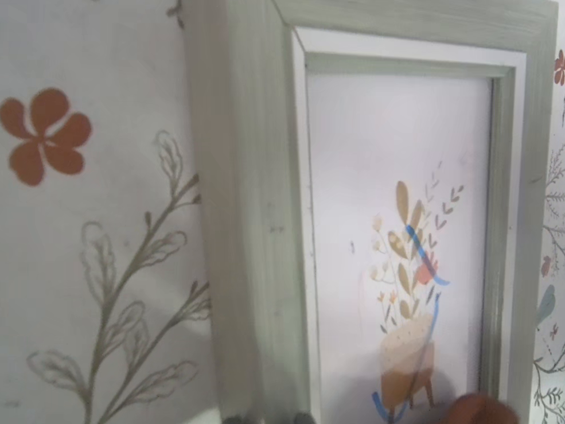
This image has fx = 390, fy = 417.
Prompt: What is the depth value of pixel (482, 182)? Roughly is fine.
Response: It's about 0.15 meters away.

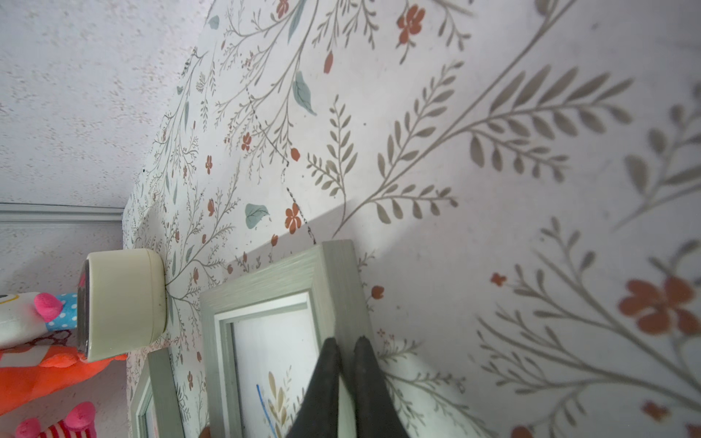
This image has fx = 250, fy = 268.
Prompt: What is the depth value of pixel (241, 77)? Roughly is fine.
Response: It's about 0.20 meters away.

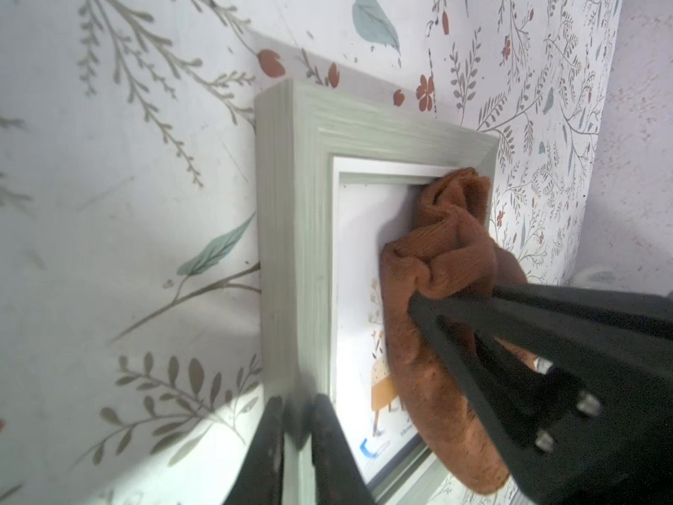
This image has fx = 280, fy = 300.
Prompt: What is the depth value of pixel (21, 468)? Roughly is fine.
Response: It's about 0.06 meters away.

